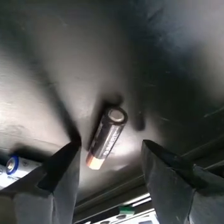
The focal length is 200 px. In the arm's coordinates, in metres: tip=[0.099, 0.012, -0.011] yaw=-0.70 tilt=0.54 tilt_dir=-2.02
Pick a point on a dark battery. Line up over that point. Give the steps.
Dark battery: at (106, 136)
Spot straight below the gripper: (110, 149)
Error right in the picture ~ -0.005 m
Error up in the picture ~ 0.020 m
Picture right, in the arm's axes = (cos(yaw), sin(yaw)) = (cos(-0.70), sin(-0.70)) = (0.765, -0.644)
Picture up, in the arm's axes = (-sin(yaw), cos(yaw)) = (0.644, 0.765)
Move = error right * picture right + error up * picture up = -0.005 * (0.765, -0.644) + 0.020 * (0.644, 0.765) = (0.009, 0.019) m
Goal = tip + move = (0.099, 0.012) + (0.009, 0.019) = (0.108, 0.031) m
Distance to move = sqrt(0.009**2 + 0.019**2) = 0.021 m
Lined up before the move (within 0.02 m)? 0.021 >= 0.02, so no
